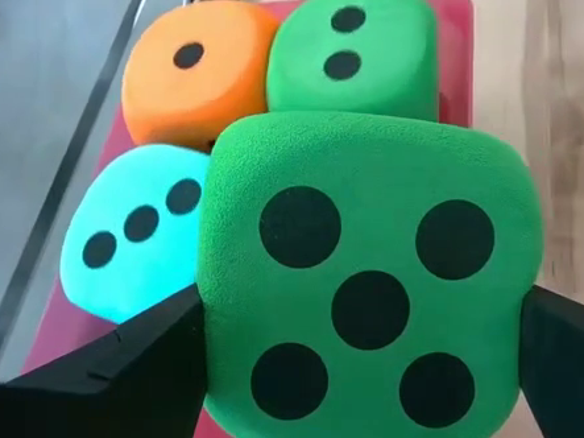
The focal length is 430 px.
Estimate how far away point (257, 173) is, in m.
0.09
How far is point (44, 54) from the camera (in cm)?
183.4
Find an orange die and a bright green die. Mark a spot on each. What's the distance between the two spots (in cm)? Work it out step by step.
Orange die: at (191, 74), depth ~ 20.7 cm
Bright green die: at (369, 286), depth ~ 8.8 cm
Gap in the image plane ~ 11.1 cm
Depth gap = 20.7 - 8.8 = 11.9 cm
Straight-line distance = sqrt(gap in the image plane**2 + depth gap**2) = sqrt(11.1**2 + 11.9**2) = 16.3 cm
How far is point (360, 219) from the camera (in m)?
0.09
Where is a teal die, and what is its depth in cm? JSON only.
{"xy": [136, 234], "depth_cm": 17.7}
